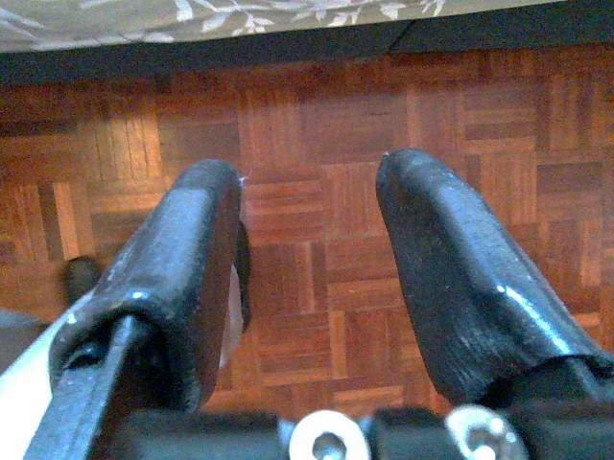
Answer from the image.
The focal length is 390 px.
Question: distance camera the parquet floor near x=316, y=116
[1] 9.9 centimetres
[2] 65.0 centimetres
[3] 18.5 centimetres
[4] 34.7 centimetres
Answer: [2] 65.0 centimetres

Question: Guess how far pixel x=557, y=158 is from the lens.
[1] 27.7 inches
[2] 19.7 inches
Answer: [1] 27.7 inches

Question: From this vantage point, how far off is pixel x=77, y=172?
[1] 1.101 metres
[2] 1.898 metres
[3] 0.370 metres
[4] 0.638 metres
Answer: [4] 0.638 metres

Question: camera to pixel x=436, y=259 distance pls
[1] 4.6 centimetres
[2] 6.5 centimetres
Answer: [2] 6.5 centimetres

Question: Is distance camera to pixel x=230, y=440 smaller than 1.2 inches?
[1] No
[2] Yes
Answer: [1] No

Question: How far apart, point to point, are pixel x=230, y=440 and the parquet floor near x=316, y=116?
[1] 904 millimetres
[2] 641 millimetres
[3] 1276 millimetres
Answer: [2] 641 millimetres

